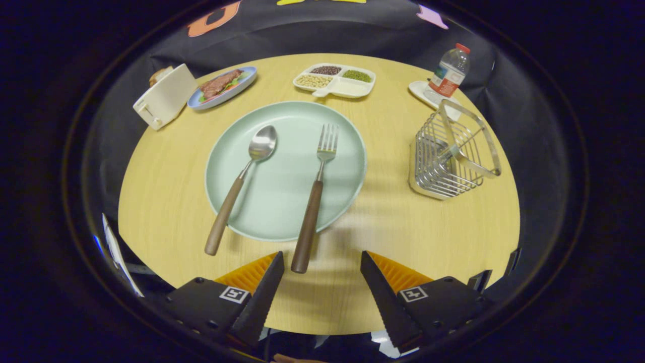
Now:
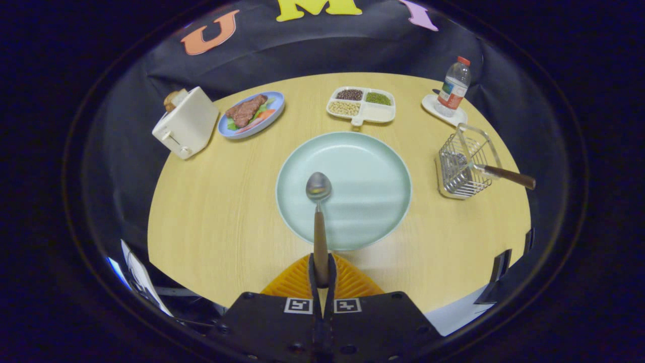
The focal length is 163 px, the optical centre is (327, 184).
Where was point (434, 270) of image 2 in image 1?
hidden
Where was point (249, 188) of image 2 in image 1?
[195, 160]
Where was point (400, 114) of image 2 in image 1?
[379, 94]
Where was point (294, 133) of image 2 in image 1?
[252, 105]
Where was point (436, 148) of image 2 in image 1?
[413, 133]
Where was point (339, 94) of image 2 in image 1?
[315, 69]
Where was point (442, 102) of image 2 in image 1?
[433, 87]
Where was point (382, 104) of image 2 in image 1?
[359, 80]
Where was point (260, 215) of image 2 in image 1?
[197, 188]
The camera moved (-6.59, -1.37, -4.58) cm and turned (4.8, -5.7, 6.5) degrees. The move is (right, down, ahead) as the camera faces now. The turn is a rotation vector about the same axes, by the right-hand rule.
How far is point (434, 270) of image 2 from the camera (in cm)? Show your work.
Same point in image 1: hidden, so can't triangulate
Depth by eye ≈ 16.6 cm
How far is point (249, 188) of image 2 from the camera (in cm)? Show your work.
Same point in image 1: (195, 160)
Lens distortion: too large to triangulate
Depth by eye ≈ 27.9 cm
